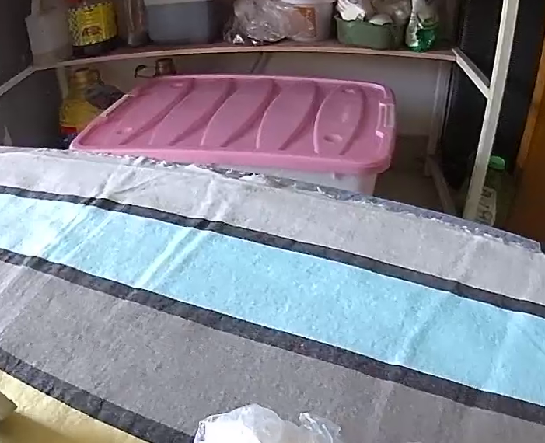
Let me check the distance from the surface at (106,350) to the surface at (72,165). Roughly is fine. I get 6 inches.
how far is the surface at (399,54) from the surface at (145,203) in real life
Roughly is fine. Best guess: 34 inches.
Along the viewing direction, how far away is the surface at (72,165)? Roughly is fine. Roughly 11 inches.
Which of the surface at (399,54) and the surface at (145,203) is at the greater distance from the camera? The farther one is the surface at (399,54).
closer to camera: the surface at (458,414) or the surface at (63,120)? The surface at (458,414) is closer to the camera.
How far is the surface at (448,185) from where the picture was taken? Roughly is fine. 44 inches.
